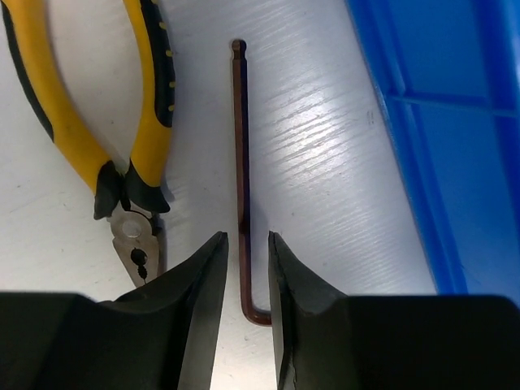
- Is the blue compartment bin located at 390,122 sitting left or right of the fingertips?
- The answer is right.
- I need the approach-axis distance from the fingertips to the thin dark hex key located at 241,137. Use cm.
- 2.9 cm along the approach axis.
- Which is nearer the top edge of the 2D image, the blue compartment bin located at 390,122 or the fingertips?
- The blue compartment bin located at 390,122 is nearer the top of the 2D image than the fingertips.
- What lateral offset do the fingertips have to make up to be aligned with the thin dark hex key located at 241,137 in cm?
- Approximately 0.2 cm left.
